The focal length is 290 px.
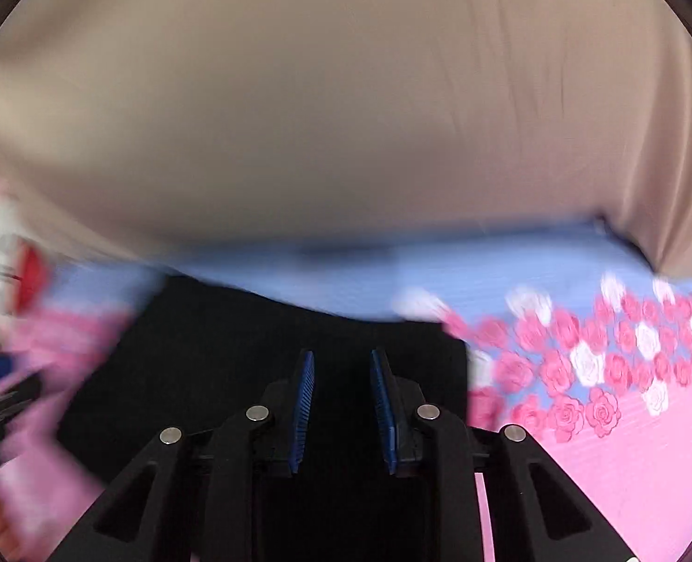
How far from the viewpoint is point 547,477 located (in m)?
0.047

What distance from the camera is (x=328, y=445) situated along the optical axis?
124 millimetres

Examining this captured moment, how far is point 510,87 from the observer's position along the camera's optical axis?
0.315 feet

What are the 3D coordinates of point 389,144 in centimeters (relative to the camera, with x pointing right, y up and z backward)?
(2.3, 7.0, -13.7)

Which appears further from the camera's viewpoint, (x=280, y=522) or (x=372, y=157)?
(x=372, y=157)

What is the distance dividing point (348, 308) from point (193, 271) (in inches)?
7.86

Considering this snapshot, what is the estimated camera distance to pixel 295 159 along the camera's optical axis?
0.153m

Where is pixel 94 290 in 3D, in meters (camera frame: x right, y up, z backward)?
(-0.455, -0.014, -0.377)

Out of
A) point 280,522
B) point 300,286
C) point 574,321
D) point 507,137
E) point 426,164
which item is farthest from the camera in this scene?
point 300,286

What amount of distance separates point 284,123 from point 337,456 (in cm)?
16.7

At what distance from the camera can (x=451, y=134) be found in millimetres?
124

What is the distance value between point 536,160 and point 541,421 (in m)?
0.154

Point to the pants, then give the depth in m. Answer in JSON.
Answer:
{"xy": [209, 346], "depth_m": 0.184}

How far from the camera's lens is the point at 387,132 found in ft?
0.427

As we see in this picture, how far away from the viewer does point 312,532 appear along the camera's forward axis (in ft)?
0.318

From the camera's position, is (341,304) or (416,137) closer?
(416,137)

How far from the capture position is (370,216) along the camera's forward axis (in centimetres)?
19.4

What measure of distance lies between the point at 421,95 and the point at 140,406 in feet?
0.839
